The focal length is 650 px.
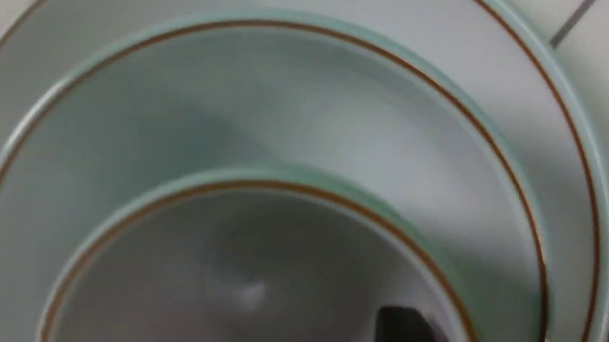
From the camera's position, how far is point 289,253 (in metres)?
0.181

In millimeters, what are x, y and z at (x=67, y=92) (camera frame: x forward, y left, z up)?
(171, 63, 21)

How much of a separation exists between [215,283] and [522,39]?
0.340 ft

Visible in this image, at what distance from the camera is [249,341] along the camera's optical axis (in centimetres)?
18.4

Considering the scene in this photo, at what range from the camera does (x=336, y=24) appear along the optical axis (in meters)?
0.168

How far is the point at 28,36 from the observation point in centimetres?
16.8

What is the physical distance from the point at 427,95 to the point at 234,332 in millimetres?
84

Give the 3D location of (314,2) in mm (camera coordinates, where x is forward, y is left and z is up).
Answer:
(167, -2, 43)

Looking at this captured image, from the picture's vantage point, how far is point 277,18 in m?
0.167

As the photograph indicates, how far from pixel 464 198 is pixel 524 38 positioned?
0.043m

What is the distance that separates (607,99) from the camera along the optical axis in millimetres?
186

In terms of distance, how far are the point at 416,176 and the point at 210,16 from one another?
6.9cm

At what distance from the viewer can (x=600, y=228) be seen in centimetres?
17.0

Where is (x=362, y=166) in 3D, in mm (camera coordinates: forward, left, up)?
(179, -16, 1)

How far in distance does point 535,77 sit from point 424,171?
0.036 metres

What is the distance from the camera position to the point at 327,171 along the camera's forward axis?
18.0 centimetres

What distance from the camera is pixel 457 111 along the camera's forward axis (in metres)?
0.172
